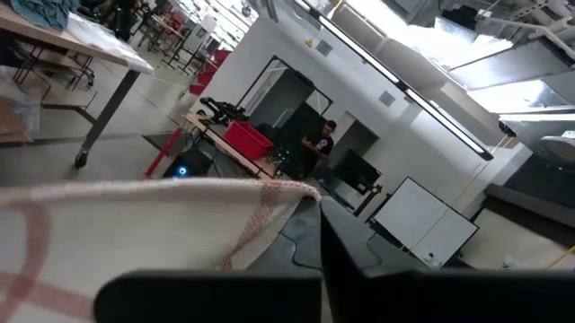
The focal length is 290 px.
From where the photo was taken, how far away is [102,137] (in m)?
2.970

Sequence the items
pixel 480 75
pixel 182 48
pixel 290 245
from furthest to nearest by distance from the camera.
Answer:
1. pixel 182 48
2. pixel 480 75
3. pixel 290 245

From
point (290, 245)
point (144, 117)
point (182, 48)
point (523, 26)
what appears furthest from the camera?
point (182, 48)

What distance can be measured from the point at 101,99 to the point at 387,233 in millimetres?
4004

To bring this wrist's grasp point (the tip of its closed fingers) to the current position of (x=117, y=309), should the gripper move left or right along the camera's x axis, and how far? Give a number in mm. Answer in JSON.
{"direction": "left", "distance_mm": 31}

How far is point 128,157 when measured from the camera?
3.009 meters

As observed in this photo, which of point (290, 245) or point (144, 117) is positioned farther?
point (144, 117)

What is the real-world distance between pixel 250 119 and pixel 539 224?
3.657 m

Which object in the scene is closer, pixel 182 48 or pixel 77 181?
pixel 77 181

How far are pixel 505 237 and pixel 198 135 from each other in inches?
155.58

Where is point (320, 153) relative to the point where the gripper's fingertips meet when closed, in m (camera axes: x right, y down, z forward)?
(0.546, -0.129, 4.565)

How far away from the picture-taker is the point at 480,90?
10.064ft

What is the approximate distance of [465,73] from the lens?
2973 millimetres

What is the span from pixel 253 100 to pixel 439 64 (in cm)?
218.5

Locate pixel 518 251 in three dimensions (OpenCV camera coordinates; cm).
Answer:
(272.1, 106.2, 335.6)

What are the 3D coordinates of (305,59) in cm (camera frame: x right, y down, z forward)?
(34.6, -171.9, 494.0)

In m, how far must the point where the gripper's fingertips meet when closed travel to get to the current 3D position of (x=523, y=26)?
2.674

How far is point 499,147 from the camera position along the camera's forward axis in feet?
13.864

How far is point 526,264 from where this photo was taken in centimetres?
317.2

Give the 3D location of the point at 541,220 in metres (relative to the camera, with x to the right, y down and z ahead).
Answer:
(2.989, 0.697, 3.363)

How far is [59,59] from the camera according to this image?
2.138 m

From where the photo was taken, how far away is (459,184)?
4.372 meters

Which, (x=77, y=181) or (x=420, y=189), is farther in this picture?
(x=420, y=189)

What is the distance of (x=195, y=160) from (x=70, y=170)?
3.264 feet

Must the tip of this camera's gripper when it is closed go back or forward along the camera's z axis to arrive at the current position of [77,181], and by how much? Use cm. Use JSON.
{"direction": "forward", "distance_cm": 208.6}

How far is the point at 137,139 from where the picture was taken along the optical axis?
11.441 ft

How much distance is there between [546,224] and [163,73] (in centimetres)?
615.5
